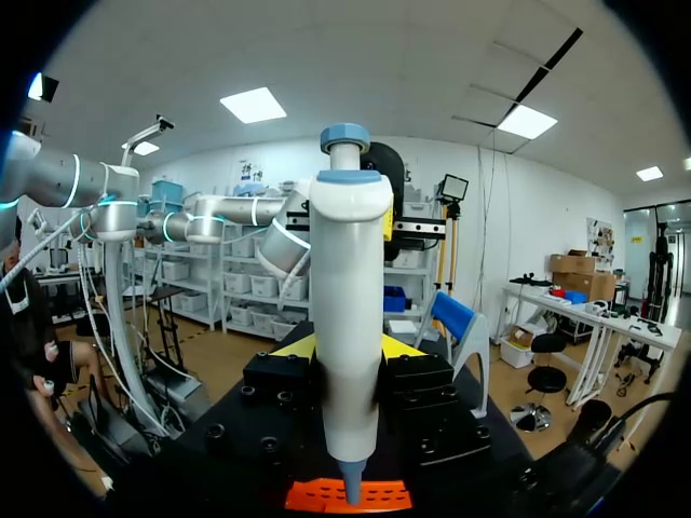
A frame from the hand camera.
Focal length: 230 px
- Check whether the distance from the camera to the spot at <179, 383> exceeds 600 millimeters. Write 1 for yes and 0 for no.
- 1
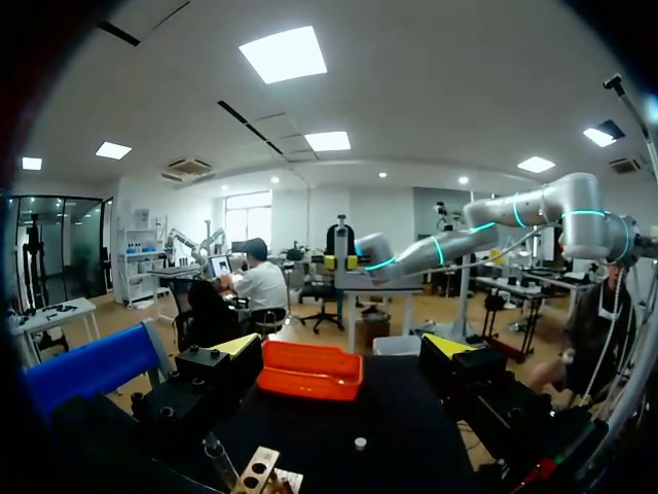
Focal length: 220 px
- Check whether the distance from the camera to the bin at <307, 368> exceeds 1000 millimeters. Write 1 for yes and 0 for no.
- 0
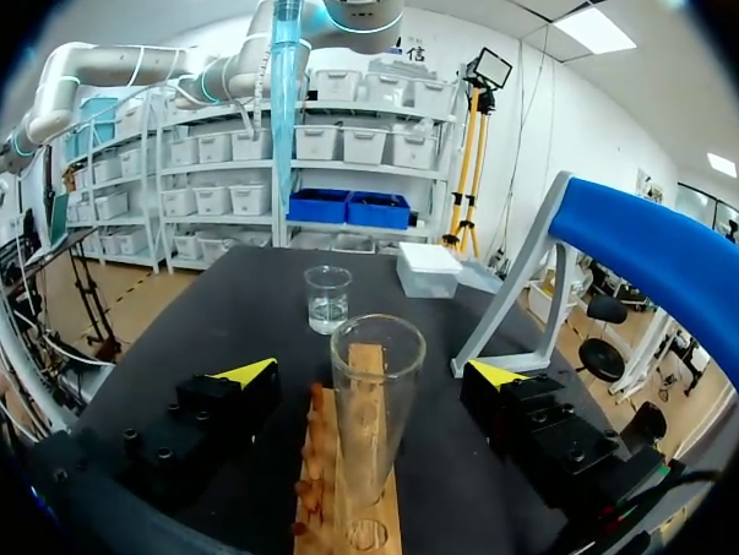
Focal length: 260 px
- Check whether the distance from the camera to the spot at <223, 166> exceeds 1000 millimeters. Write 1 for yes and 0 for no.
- 1
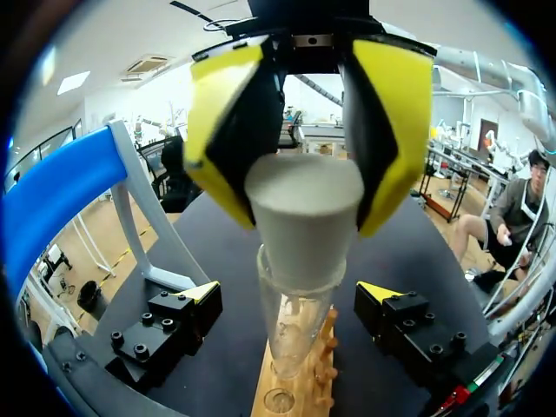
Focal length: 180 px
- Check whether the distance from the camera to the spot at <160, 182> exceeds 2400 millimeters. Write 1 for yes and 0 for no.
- 0
